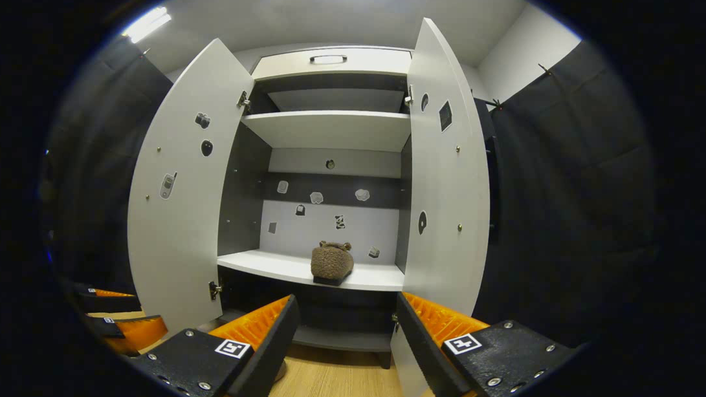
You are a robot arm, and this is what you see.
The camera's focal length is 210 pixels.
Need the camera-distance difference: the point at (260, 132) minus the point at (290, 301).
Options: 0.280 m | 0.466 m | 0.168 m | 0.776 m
0.466 m
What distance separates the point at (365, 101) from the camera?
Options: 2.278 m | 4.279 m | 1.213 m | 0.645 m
0.645 m
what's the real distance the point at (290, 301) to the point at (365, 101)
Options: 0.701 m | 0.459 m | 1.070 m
0.701 m
